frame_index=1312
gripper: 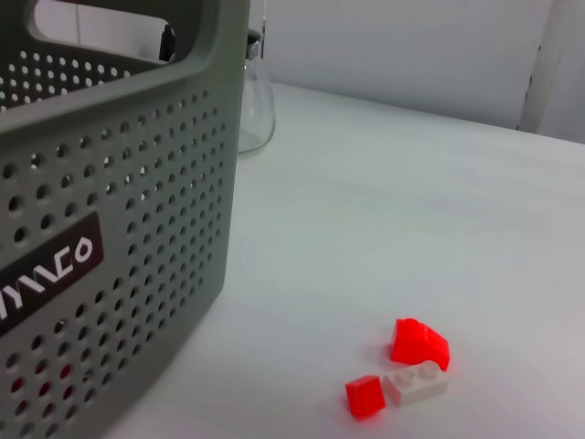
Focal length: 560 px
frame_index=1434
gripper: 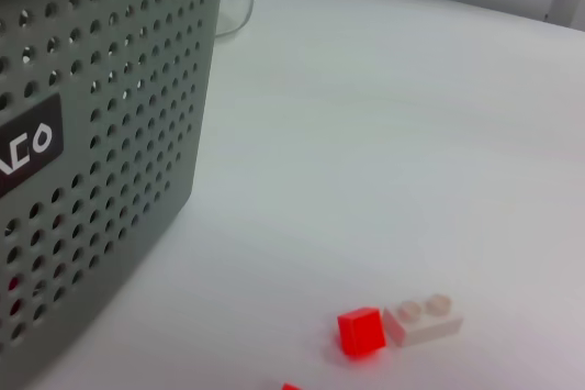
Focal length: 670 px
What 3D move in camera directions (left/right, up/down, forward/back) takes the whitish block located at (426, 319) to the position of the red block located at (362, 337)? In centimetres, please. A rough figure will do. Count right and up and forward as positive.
[-3, +0, -1]

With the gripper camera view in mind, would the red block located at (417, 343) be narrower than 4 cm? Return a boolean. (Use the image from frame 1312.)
true

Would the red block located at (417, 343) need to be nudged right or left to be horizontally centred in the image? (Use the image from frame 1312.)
left

